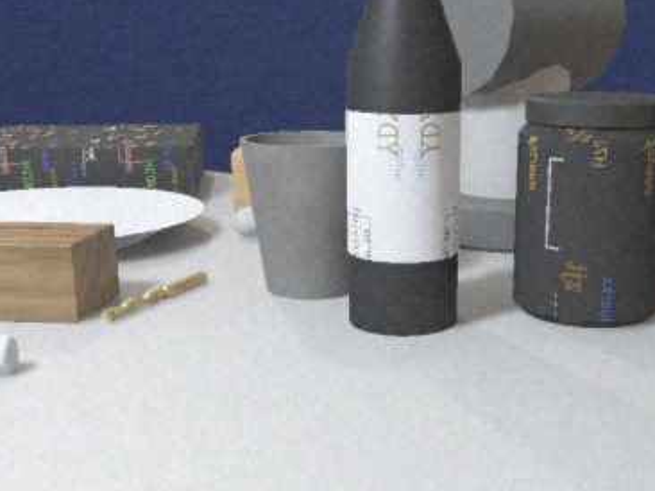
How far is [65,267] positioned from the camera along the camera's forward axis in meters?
0.523

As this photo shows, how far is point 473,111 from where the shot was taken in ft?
2.295

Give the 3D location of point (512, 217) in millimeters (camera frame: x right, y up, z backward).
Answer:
(132, 20, -668)

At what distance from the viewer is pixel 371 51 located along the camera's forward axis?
473 mm

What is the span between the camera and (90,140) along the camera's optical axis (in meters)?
0.919

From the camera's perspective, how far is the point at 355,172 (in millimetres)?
493

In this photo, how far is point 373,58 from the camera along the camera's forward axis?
47.2 centimetres

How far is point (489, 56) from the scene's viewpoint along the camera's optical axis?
0.654 m

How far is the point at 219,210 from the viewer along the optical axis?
855mm

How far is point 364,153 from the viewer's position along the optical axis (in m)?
0.484

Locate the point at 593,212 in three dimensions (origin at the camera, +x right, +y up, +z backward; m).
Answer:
(0.138, 0.017, -0.484)

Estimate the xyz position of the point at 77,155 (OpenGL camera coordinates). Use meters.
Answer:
(-0.219, 0.079, -0.871)
